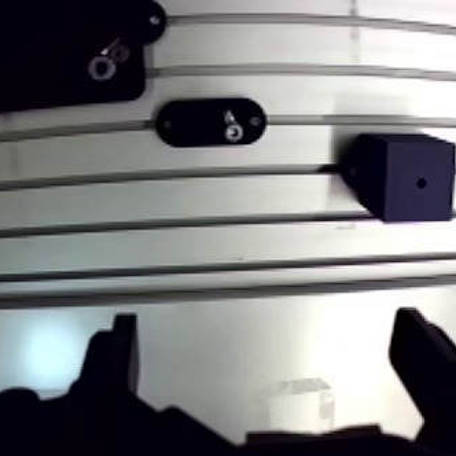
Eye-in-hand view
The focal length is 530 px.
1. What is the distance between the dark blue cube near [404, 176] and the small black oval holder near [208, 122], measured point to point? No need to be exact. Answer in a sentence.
As the crow flies, the dark blue cube to the small black oval holder is 7 inches.
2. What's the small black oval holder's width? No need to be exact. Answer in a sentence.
The span of the small black oval holder from edge to edge is 2 inches.
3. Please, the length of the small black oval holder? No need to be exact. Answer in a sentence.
Lengthwise, the small black oval holder comes in at around 4 inches.
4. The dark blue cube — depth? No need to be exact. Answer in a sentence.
In camera coordinates, the dark blue cube has a depth of 17 inches.
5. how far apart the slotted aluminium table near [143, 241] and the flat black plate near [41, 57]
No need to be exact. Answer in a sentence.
The 3D distance between the slotted aluminium table and the flat black plate comes to 8 inches.
